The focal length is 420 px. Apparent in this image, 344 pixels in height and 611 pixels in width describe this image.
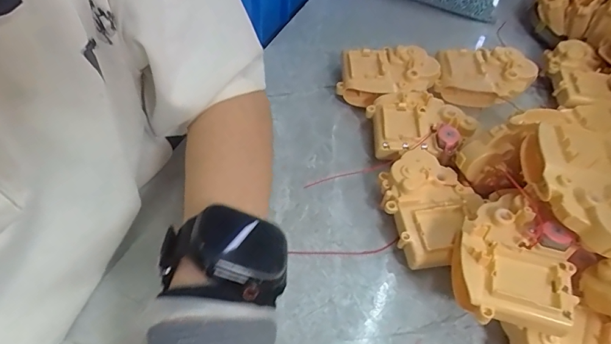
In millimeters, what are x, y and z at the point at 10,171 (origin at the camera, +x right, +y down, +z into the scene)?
(-150, 0, 215)

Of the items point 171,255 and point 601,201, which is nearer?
point 171,255

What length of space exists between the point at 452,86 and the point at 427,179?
137 mm

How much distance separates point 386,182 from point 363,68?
0.457 feet

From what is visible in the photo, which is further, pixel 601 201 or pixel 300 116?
pixel 300 116

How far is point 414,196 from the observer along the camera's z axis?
1.074ft

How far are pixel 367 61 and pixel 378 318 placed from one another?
0.26 meters

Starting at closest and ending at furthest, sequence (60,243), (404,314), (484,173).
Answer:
1. (60,243)
2. (404,314)
3. (484,173)

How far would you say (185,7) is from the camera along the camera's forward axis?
26.4cm

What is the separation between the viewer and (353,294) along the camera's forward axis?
12.33 inches

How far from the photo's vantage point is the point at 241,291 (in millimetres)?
195

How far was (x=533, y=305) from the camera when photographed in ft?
0.82

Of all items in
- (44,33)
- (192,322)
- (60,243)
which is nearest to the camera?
(192,322)

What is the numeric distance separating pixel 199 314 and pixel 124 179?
5.15 inches

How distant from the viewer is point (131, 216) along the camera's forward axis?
0.954ft

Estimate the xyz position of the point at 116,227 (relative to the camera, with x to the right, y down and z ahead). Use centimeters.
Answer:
(-12.6, 3.7, 28.0)

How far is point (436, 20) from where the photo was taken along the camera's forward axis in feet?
1.77

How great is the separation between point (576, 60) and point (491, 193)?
0.774 feet

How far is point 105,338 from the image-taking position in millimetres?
284

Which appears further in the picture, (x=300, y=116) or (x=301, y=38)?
(x=301, y=38)

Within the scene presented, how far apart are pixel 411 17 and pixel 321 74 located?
0.576 feet

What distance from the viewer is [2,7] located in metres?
0.18

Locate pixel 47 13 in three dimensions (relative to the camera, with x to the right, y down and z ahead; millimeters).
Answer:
(-123, -75, 202)
